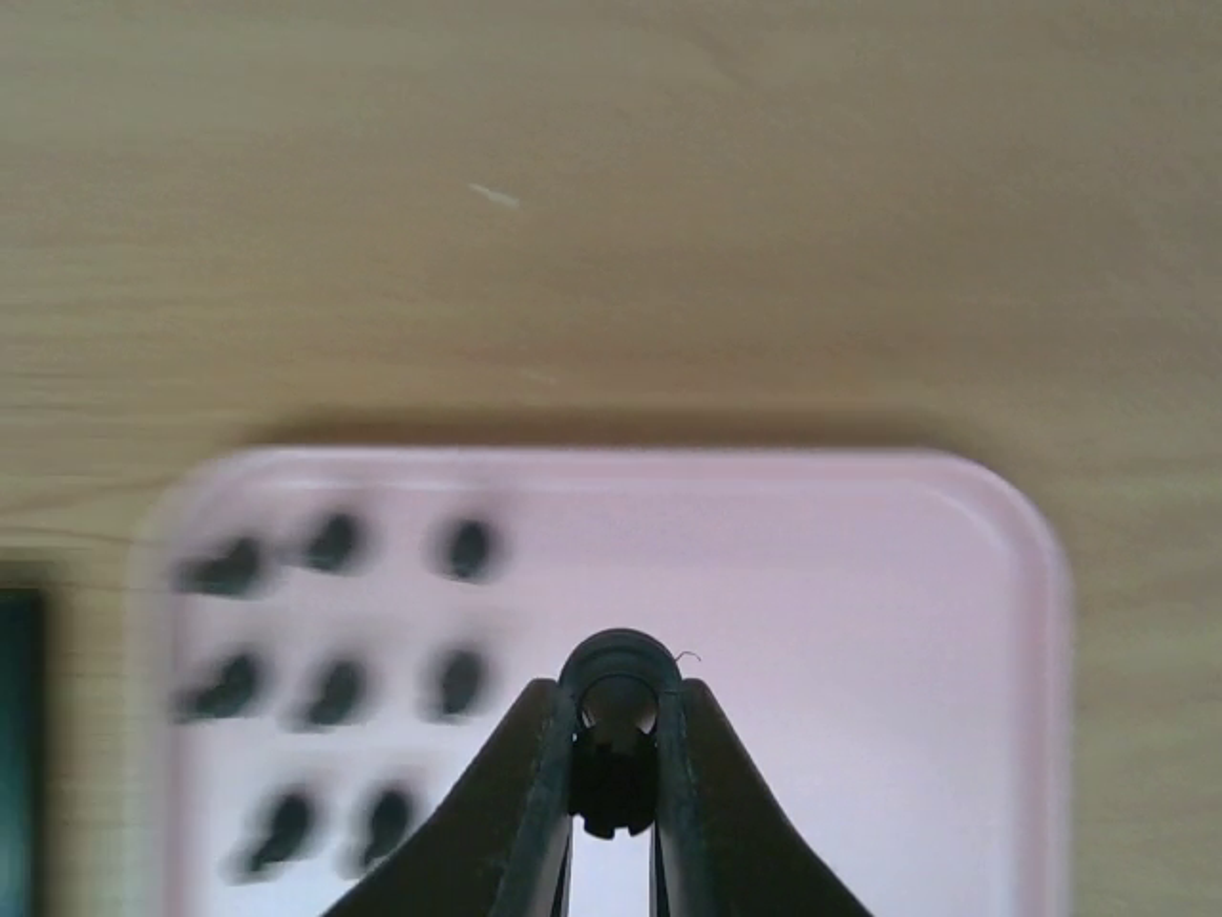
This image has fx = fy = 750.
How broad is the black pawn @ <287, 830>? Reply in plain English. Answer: The span of the black pawn @ <287, 830> from edge to edge is 0.012 metres.
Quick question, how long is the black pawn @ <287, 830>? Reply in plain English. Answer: The estimate for the length of the black pawn @ <287, 830> is 0.025 metres.
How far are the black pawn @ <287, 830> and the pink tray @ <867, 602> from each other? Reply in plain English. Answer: The actual distance between the black pawn @ <287, 830> and the pink tray @ <867, 602> is close to 0.156 metres.
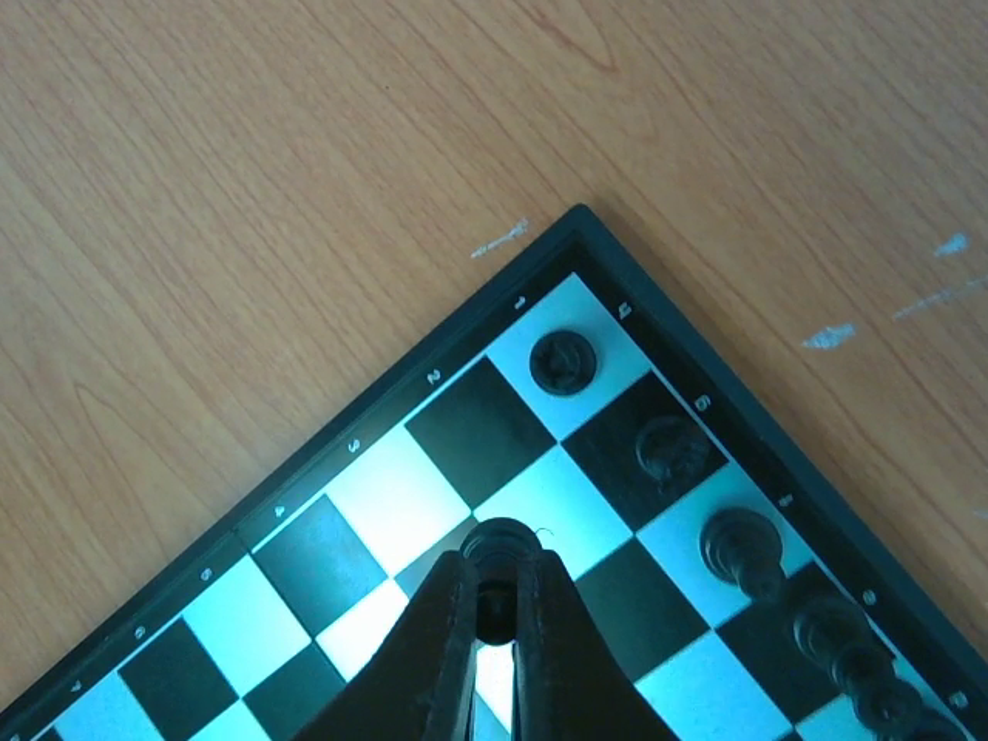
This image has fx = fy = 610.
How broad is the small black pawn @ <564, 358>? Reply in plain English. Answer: The span of the small black pawn @ <564, 358> from edge to edge is 0.017 metres.
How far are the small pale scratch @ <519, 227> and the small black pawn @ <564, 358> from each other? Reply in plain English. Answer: The actual distance between the small pale scratch @ <519, 227> and the small black pawn @ <564, 358> is close to 0.047 metres.
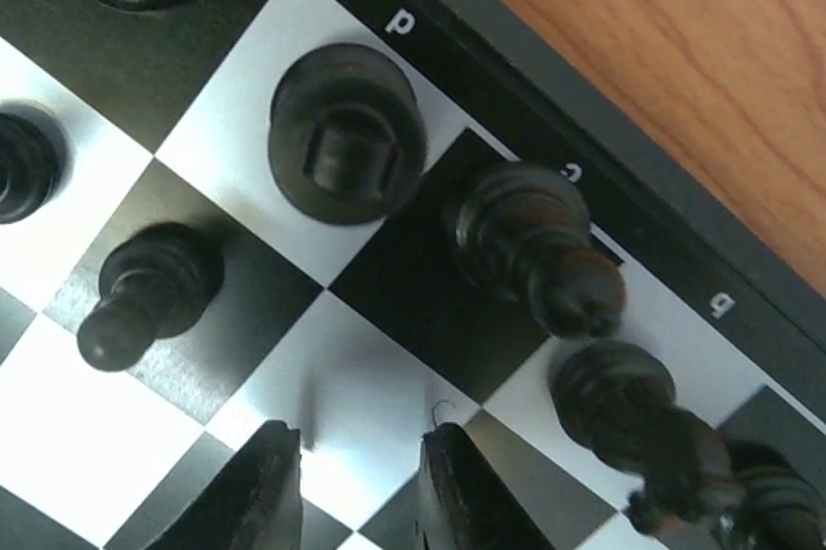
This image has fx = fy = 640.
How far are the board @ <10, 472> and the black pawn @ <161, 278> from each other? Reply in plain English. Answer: The actual distance between the board @ <10, 472> and the black pawn @ <161, 278> is close to 0.050 metres.
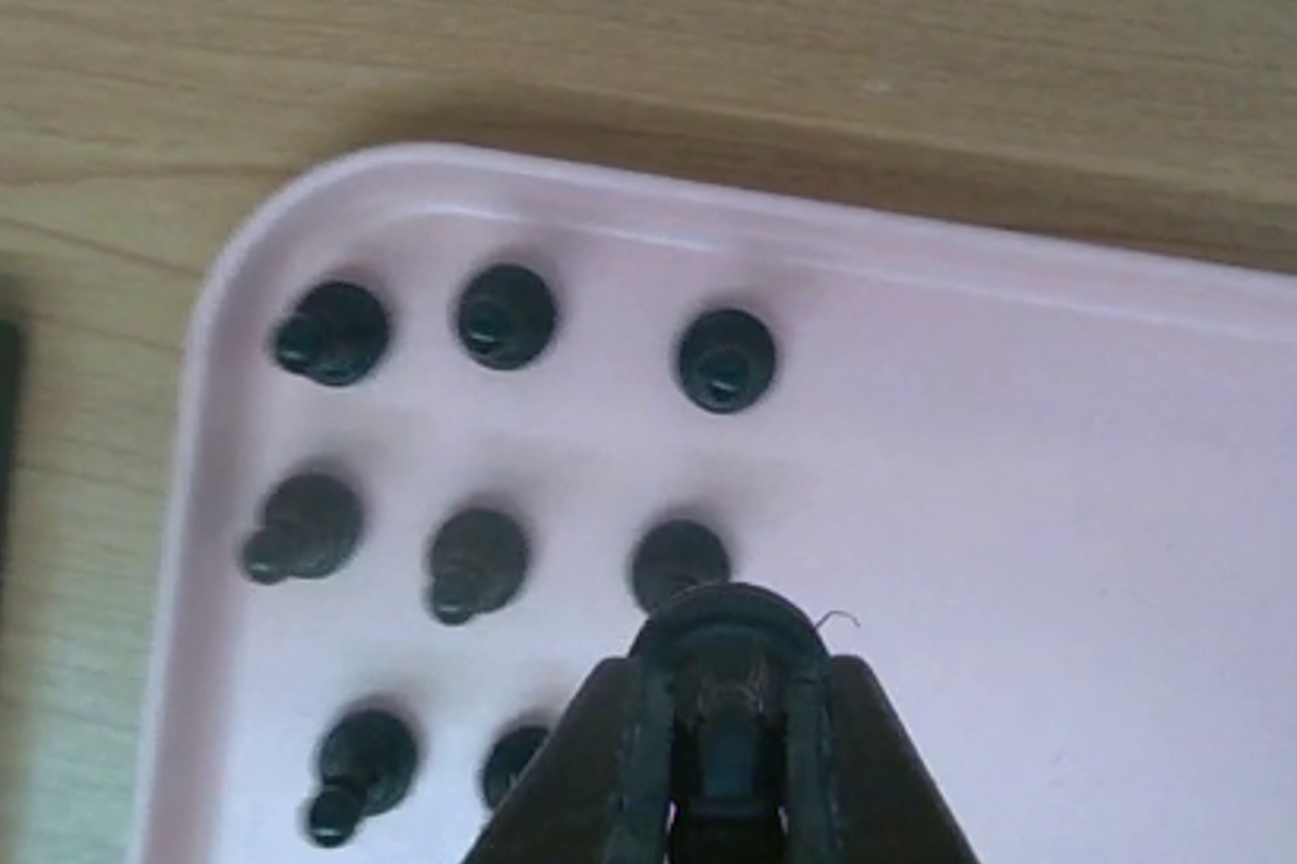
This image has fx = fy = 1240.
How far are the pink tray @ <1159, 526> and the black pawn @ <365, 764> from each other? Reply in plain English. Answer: The actual distance between the pink tray @ <1159, 526> and the black pawn @ <365, 764> is close to 0.124 metres.
